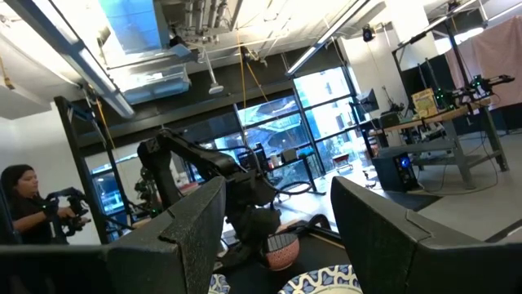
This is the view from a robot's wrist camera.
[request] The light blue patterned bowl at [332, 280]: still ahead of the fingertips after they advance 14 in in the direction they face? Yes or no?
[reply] No
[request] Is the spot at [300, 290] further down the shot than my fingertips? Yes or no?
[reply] Yes
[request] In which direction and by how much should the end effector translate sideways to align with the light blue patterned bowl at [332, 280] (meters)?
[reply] 0.114 m right
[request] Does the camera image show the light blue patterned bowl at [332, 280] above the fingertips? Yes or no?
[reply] No
